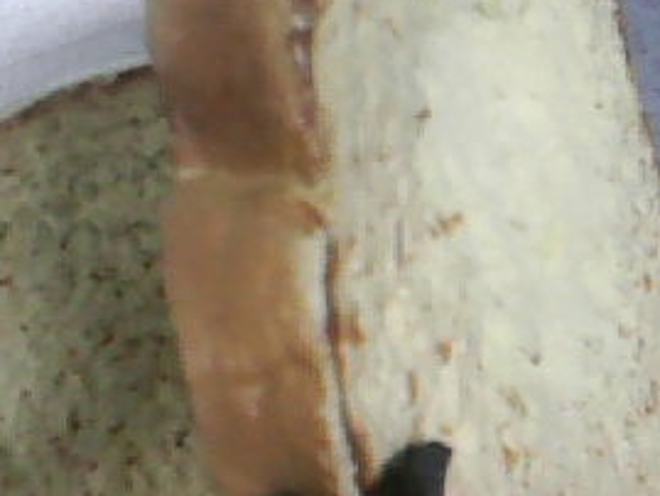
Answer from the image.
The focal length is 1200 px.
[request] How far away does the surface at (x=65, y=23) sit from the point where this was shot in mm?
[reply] About 242 millimetres.
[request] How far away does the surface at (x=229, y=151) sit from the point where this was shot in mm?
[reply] About 120 millimetres.
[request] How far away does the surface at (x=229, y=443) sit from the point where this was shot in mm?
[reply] About 118 millimetres.
